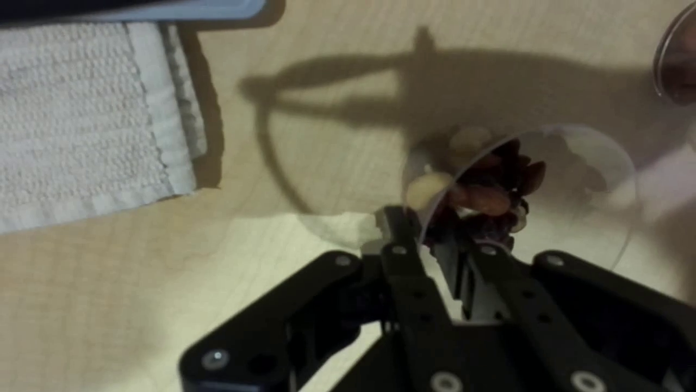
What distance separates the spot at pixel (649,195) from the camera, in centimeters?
24.5 centimetres

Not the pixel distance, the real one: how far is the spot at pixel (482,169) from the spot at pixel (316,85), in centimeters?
8.0 centimetres

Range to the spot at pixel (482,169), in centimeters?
17.3 centimetres

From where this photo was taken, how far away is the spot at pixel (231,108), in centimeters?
16.9 centimetres

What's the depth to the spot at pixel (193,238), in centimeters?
19.0 centimetres

